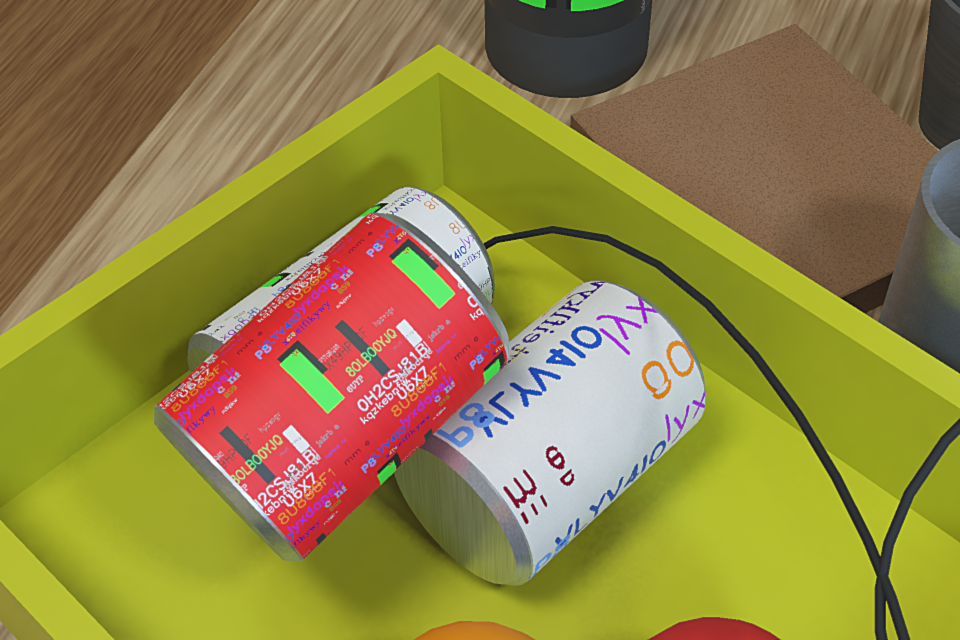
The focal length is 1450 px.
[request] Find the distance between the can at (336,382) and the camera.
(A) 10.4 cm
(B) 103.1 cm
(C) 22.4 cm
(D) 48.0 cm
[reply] D
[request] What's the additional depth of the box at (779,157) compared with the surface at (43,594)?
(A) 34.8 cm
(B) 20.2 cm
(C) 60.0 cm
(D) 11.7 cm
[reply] B
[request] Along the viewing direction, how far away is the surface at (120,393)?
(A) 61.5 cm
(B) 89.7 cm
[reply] A
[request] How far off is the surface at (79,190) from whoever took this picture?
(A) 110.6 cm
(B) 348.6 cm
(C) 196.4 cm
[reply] C
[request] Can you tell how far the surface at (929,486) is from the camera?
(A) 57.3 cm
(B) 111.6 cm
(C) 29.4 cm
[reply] A
